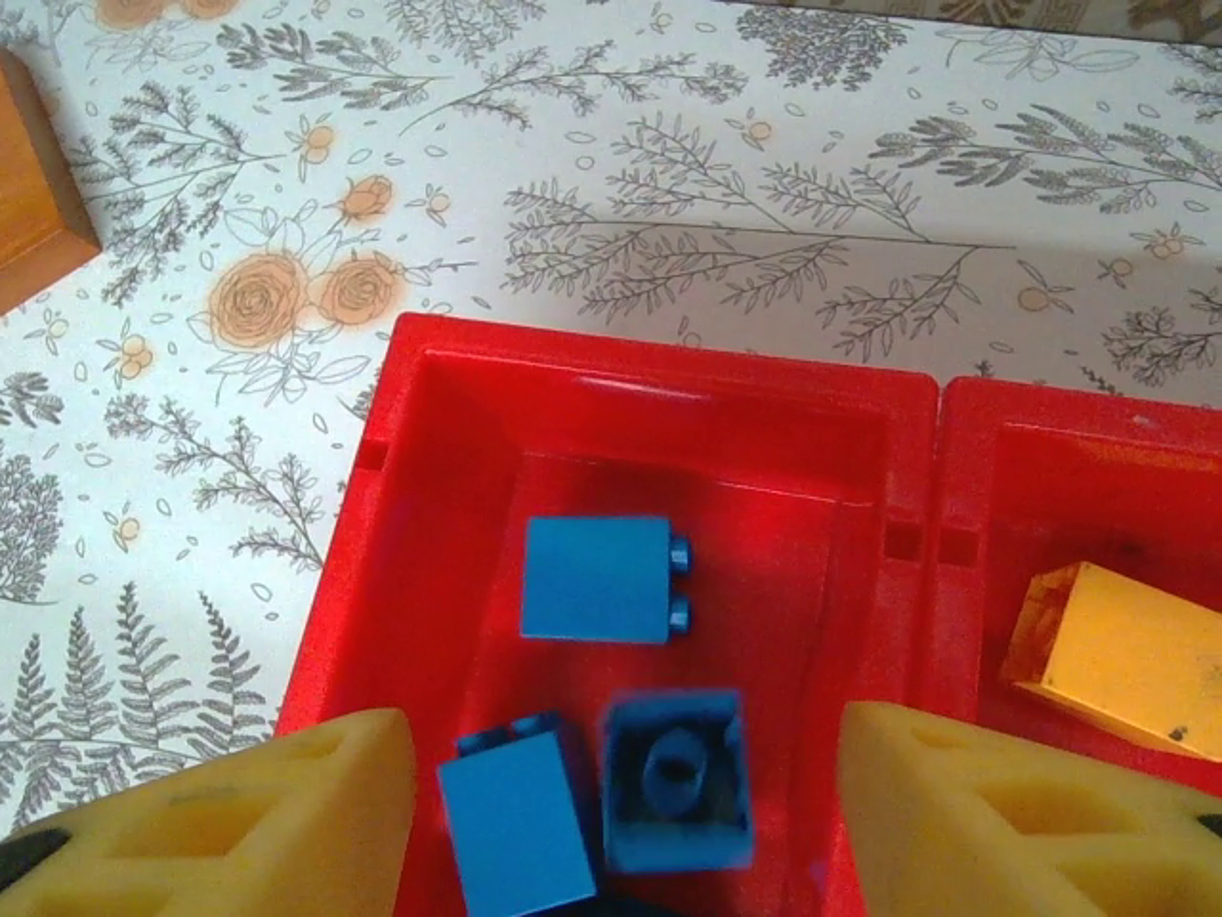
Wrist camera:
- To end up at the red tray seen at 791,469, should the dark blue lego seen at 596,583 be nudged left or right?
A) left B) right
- B) right
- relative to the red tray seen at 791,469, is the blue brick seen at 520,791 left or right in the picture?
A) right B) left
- B) left
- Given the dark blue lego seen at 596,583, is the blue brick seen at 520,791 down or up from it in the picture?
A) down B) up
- A) down
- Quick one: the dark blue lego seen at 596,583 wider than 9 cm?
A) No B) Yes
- A) No
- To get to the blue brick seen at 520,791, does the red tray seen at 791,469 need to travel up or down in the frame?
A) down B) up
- A) down
